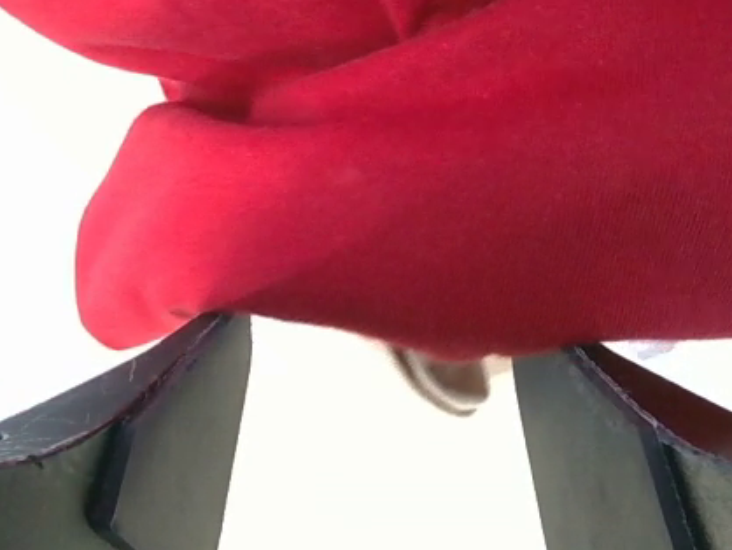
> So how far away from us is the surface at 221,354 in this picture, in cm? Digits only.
12.4
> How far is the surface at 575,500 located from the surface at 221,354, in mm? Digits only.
64
